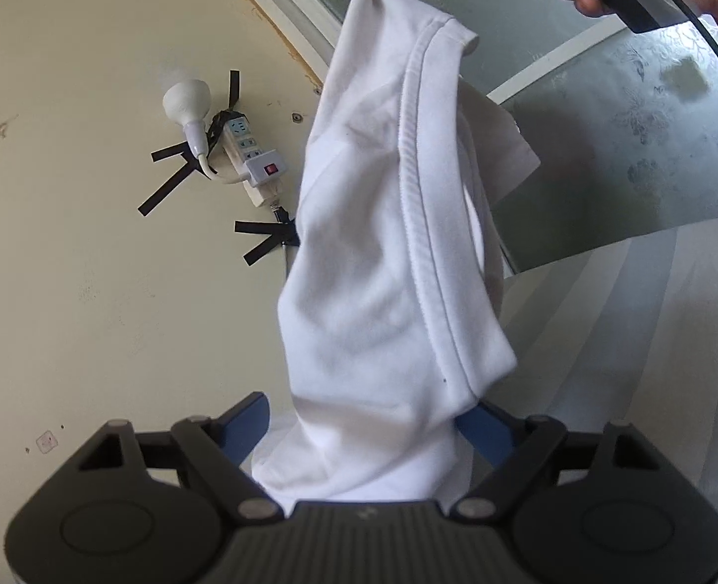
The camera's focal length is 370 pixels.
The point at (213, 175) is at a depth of 471 mm.
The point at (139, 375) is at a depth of 412 mm.
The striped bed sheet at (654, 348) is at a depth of 184 mm.
